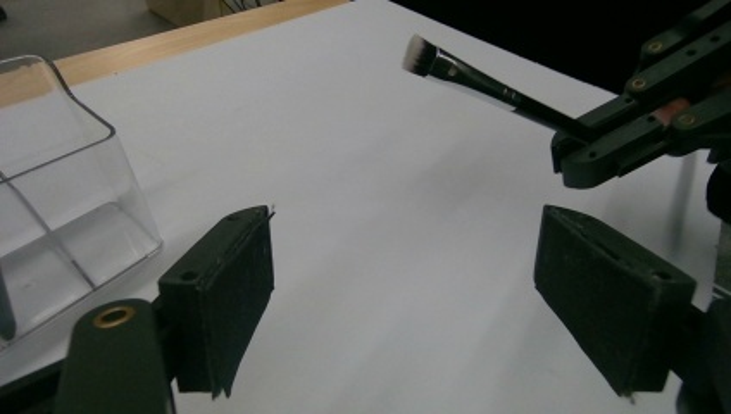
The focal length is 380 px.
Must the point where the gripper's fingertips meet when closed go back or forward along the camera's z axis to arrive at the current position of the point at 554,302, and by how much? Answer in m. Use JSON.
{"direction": "back", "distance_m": 0.024}

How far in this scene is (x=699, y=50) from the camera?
0.16 m

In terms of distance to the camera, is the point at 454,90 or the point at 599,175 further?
the point at 454,90

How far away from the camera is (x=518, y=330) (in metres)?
0.22

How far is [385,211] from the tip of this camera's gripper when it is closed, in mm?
161

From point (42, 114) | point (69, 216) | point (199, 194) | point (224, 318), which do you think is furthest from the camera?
point (199, 194)

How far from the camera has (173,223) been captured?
0.798ft

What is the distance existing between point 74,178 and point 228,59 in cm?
27.2

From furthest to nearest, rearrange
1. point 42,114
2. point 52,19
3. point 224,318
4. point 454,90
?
point 52,19
point 454,90
point 42,114
point 224,318

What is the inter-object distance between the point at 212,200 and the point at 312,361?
0.436ft

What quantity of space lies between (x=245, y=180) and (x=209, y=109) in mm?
98

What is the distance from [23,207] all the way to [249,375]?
0.12 m

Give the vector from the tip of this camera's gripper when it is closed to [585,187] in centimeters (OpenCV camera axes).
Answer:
(8.9, -1.6, 5.4)

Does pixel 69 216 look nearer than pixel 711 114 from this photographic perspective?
No

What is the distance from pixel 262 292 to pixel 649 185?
372mm

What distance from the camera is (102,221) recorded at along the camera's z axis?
7.27 inches

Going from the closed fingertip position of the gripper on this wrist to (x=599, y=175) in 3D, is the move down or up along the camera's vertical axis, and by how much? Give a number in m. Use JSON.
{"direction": "up", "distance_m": 0.021}

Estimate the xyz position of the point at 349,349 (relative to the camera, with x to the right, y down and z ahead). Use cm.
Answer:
(-0.9, 7.7, 20.2)

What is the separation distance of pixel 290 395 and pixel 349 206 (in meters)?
0.13

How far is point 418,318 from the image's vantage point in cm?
22.0

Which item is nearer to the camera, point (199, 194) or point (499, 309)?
point (499, 309)

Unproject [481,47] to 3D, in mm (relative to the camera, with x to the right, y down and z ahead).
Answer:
(154, -212, 495)

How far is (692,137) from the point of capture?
0.15m

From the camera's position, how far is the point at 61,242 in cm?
17.2

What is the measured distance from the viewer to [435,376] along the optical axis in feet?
0.65

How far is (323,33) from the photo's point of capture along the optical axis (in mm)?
465

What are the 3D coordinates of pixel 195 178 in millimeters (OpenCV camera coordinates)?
(-124, -21, 272)
